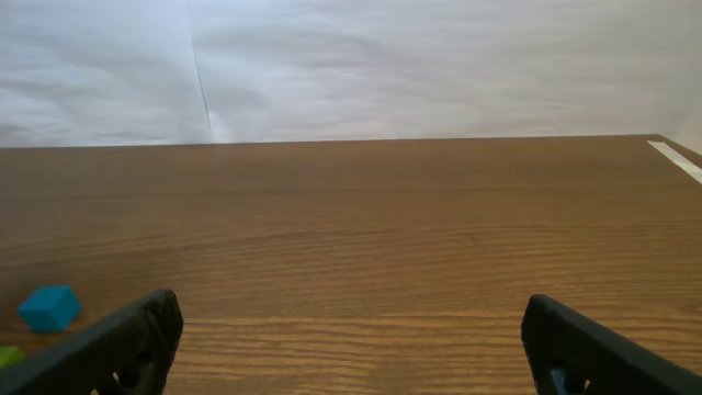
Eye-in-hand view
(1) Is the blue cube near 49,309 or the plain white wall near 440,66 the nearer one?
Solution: the blue cube
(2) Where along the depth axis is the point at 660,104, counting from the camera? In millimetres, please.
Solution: about 620 mm
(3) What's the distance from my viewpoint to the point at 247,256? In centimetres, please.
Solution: about 38.2 cm
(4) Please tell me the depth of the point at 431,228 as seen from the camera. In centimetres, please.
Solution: about 42.1 cm
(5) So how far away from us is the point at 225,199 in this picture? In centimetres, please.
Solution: about 47.9 cm
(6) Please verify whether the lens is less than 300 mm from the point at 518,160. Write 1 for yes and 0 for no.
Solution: 0
